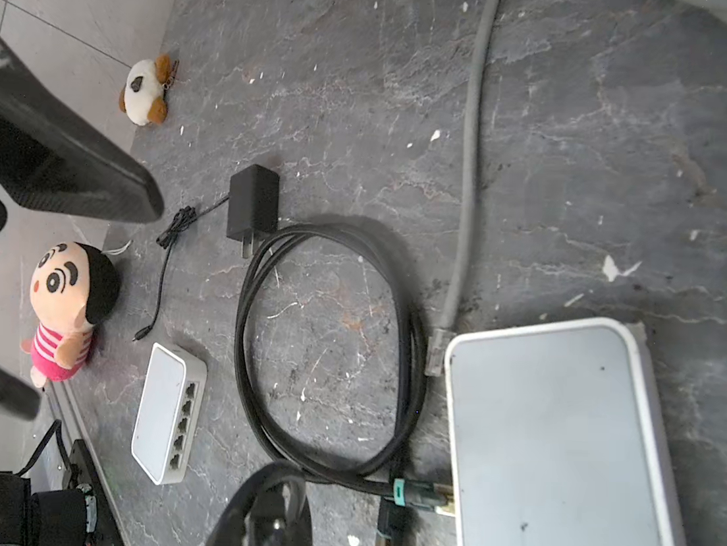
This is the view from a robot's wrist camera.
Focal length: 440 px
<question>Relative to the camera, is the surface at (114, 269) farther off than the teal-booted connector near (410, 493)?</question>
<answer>yes</answer>
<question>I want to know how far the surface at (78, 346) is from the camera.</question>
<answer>It's roughly 50.3cm from the lens.</answer>
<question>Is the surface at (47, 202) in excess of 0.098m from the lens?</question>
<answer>yes</answer>
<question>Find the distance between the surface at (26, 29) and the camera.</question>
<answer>Approximately 51.5cm.</answer>
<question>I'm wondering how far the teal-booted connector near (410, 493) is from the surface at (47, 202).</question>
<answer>Around 19.1cm, point to point.</answer>
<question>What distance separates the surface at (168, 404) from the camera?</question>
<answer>Roughly 35.4cm.</answer>
